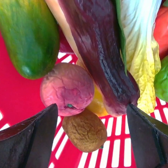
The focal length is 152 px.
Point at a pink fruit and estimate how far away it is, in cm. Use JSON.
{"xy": [67, 88], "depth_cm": 16.3}
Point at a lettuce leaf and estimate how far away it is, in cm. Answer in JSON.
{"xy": [138, 52], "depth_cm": 18.5}
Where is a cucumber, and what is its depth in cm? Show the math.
Position in the image: (28, 35)
Endpoints: (4, 42), (56, 23)
Apparent size = √((56 − 4)² + (42 − 23)²) = 55 px
True size ≈ 5.2 cm
Distance = focal length × true size ÷ apparent size = 152 × 5.2 ÷ 55 = 14.4 cm
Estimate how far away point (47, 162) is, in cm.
11.4
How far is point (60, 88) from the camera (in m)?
0.162
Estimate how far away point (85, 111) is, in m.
0.209
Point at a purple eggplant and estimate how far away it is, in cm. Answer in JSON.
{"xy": [101, 52], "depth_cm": 12.0}
